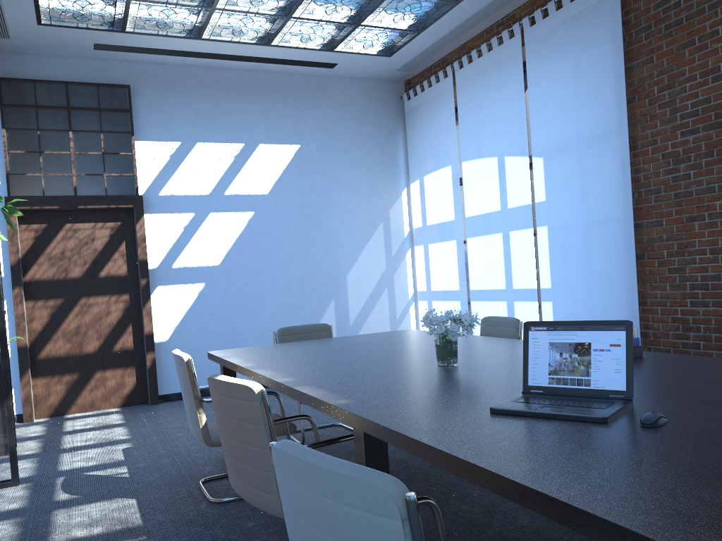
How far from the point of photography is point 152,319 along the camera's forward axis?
24.1 ft

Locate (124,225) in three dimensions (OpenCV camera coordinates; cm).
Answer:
(-275, -81, 727)

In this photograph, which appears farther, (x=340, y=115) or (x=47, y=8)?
(x=340, y=115)

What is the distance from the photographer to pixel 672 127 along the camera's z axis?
16.1 feet

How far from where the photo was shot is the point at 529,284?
650 centimetres

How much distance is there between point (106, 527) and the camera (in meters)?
3.51

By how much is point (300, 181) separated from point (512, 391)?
6093mm

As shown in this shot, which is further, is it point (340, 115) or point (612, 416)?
point (340, 115)

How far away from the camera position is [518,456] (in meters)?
1.61

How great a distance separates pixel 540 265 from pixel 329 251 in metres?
2.96

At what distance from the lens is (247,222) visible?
7.81 meters

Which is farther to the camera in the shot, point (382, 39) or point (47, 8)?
point (382, 39)

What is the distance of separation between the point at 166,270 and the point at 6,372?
10.2 feet

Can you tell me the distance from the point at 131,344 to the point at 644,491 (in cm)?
683

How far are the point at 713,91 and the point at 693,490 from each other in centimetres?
426

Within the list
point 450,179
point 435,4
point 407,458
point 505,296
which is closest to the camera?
point 407,458

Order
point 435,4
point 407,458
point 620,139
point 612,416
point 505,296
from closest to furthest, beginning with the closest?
point 612,416 < point 407,458 < point 620,139 < point 435,4 < point 505,296

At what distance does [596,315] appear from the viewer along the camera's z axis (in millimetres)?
5691

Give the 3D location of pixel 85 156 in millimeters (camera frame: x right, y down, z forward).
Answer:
(-3087, -1556, 7005)

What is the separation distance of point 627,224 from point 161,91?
212 inches

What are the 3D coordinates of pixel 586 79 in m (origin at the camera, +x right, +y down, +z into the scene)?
(2.02, -1.93, 5.59)

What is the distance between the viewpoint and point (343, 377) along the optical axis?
10.2ft

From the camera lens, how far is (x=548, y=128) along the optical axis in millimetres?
6074
